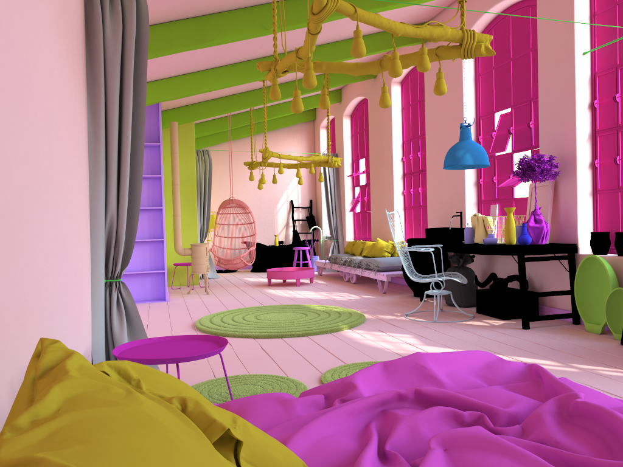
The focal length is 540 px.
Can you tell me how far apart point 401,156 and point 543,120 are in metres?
3.91

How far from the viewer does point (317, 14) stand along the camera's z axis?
11.0 feet

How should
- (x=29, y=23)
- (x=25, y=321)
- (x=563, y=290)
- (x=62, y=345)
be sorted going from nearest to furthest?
(x=62, y=345), (x=25, y=321), (x=29, y=23), (x=563, y=290)

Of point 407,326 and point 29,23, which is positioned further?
point 407,326

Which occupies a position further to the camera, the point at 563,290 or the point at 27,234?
the point at 563,290

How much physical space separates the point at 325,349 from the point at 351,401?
8.81 feet

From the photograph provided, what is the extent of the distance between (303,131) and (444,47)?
33.6 ft

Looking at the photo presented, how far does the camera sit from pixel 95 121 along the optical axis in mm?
3434

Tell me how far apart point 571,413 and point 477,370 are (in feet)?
2.44

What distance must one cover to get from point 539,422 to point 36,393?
145cm

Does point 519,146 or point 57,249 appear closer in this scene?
point 57,249

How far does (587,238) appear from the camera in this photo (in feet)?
18.0

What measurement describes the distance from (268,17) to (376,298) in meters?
4.04

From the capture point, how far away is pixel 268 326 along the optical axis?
549 cm

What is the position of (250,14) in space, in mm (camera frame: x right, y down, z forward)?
(-611, -2275, 5442)

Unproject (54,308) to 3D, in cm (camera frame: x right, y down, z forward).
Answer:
(-101, 27, 212)

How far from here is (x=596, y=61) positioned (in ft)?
17.8

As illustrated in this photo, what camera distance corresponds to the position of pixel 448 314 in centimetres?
625

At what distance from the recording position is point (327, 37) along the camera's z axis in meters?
7.45

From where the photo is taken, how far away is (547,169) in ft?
18.1

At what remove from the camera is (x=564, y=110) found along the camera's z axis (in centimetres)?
557

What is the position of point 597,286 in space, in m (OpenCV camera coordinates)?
(2.73, 0.45, 5.15)

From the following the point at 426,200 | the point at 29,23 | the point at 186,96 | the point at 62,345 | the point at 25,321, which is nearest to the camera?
the point at 62,345
